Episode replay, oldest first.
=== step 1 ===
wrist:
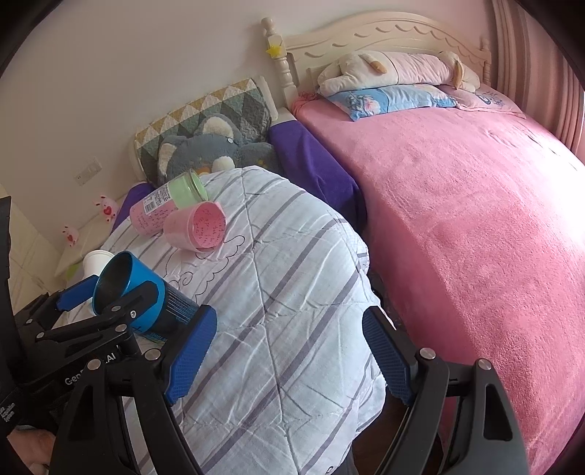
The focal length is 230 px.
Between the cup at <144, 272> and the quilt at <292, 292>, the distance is 142 millimeters.
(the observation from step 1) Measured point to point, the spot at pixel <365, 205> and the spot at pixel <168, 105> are 1091 millimeters apart.
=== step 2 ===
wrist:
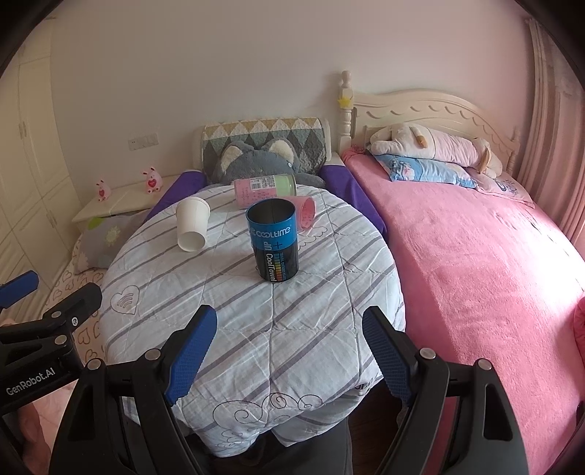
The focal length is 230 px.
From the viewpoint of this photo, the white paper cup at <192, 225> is 376 millimeters away.
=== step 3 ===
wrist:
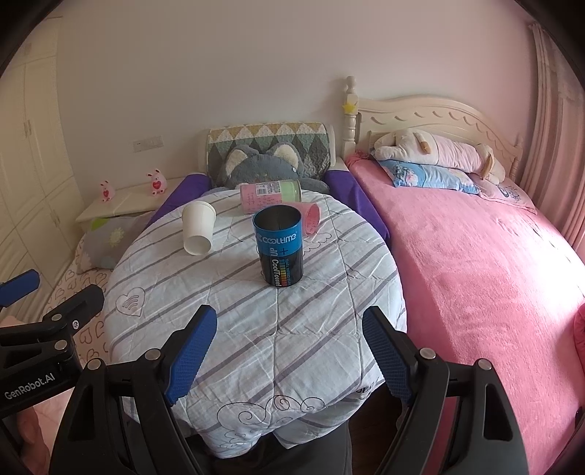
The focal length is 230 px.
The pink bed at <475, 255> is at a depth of 589 millimeters.
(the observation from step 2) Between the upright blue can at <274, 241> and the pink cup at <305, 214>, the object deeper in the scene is the pink cup.
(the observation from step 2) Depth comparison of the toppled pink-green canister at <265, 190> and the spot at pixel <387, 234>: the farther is the spot at pixel <387, 234>.
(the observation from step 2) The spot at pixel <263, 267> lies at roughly 323 millimeters from the camera.
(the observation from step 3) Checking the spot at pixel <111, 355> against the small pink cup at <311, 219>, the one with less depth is the spot at pixel <111, 355>.
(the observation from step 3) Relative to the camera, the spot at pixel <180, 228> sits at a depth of 479 millimeters.
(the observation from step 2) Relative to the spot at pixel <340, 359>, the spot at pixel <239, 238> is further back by 185 millimeters.
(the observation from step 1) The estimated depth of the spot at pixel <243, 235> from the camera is 292 millimeters.
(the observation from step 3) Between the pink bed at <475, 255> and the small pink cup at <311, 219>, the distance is 635 millimeters.
